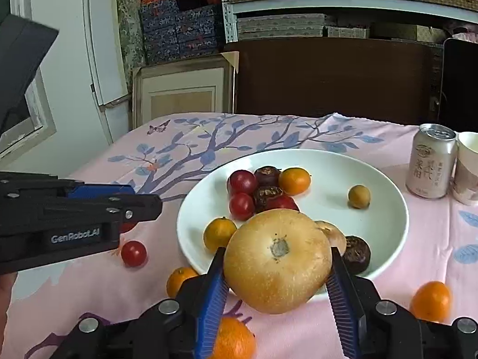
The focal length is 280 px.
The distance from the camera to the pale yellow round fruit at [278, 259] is 3.9 inches.
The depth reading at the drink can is 12.3 inches.
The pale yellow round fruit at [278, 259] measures 1.6 inches across.
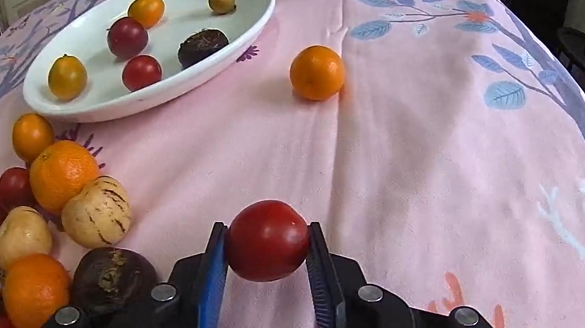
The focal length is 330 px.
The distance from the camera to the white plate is 12.0 inches.
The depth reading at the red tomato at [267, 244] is 4.1 inches.
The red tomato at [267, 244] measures 1.1 inches across.
